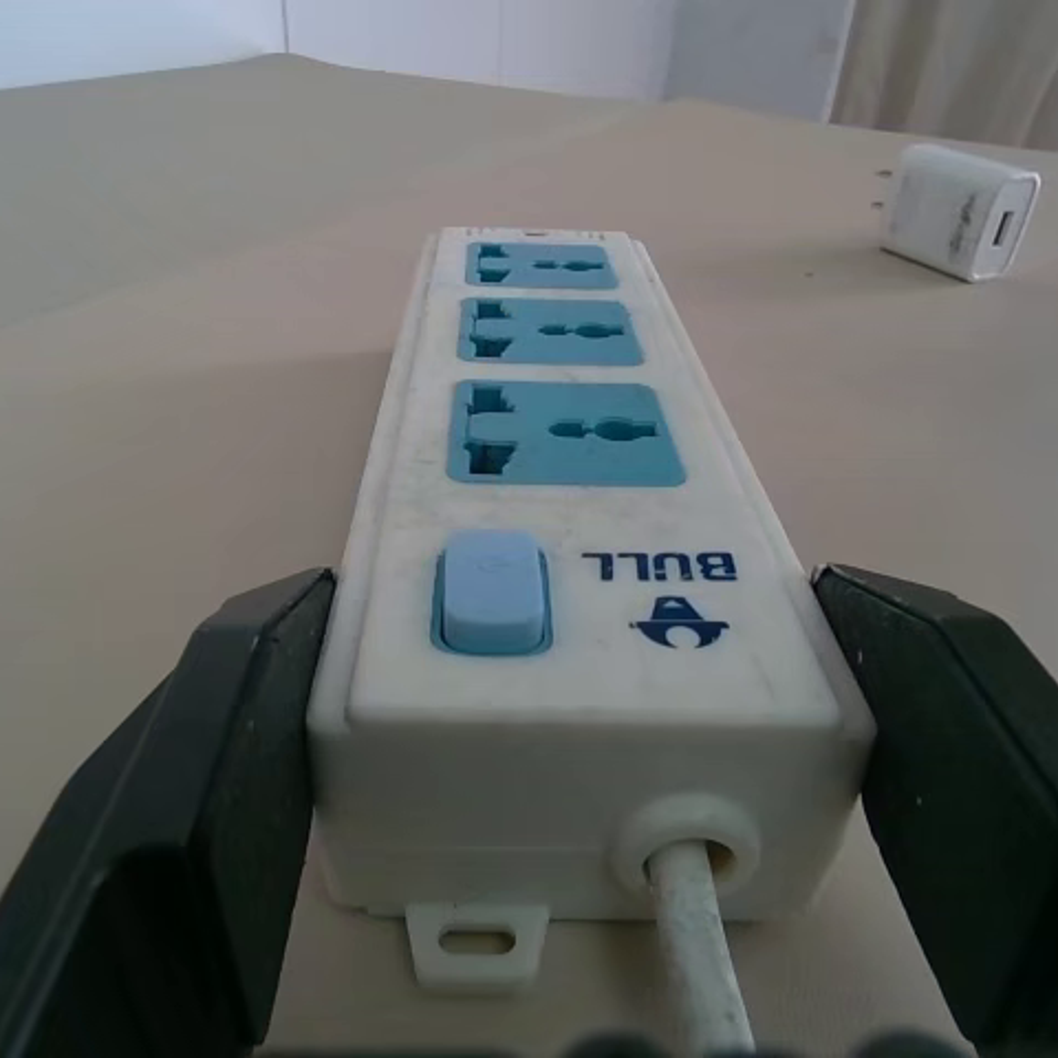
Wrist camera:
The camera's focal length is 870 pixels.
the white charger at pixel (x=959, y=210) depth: 30.8 cm
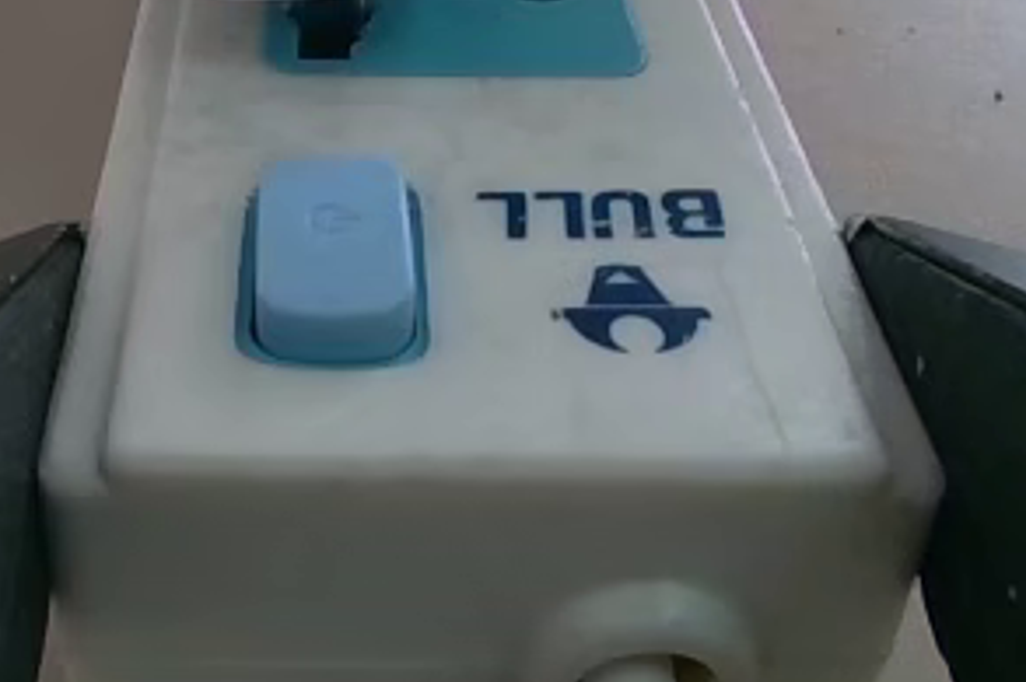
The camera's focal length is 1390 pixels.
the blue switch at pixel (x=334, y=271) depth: 9.3 cm
